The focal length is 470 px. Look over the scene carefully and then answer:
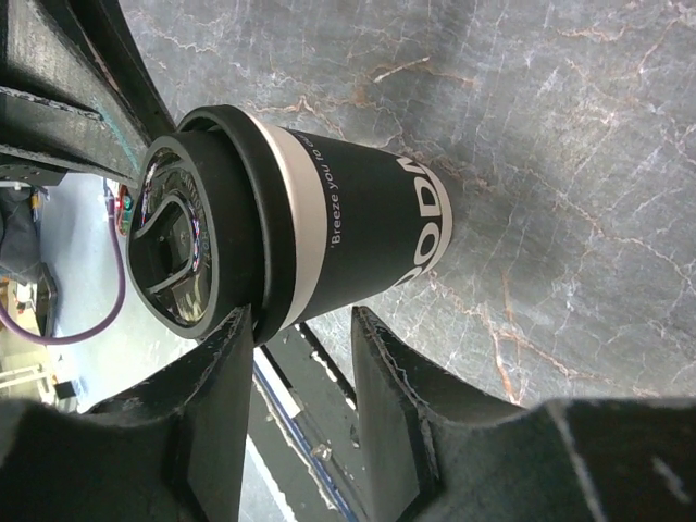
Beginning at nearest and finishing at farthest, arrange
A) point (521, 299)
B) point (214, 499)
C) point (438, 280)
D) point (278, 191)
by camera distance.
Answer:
1. point (214, 499)
2. point (278, 191)
3. point (521, 299)
4. point (438, 280)

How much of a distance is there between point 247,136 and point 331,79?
0.147 metres

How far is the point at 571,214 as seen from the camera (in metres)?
0.190

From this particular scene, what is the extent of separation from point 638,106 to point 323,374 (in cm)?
21.5

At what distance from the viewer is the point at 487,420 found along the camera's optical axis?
67 mm

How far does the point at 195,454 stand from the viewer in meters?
0.064

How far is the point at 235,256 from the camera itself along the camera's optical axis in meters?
0.134

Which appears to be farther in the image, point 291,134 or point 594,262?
point 594,262

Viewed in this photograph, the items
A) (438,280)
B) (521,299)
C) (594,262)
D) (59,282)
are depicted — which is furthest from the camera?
(59,282)

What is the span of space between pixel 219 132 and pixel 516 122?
123 mm

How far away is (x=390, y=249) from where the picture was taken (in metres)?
0.179

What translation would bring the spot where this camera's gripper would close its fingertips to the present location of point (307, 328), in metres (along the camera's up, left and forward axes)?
(-0.027, 0.013, 0.158)

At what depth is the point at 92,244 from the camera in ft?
1.889

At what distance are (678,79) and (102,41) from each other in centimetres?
20.5

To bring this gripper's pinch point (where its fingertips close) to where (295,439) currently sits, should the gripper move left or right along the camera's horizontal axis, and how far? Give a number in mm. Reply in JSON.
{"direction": "left", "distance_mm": 23}

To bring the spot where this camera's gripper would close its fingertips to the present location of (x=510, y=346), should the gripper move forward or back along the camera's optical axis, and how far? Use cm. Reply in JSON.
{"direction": "forward", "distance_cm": 6.4}

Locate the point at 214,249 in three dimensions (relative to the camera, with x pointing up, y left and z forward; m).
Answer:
(0.003, 0.038, 0.132)

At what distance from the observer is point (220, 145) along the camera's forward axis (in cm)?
14.3

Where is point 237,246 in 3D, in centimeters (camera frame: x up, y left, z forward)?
(0.4, 3.2, 13.4)

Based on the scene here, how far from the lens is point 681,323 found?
170 millimetres

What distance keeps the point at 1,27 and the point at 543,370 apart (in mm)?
246

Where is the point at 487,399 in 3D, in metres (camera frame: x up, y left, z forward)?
(-0.023, -0.023, 0.078)

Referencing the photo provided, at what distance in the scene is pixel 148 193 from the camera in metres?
0.166

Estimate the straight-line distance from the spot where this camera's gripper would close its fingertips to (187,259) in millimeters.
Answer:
46

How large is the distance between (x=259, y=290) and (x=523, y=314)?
0.122 meters

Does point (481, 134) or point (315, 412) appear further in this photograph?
point (315, 412)

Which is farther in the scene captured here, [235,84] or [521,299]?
[235,84]
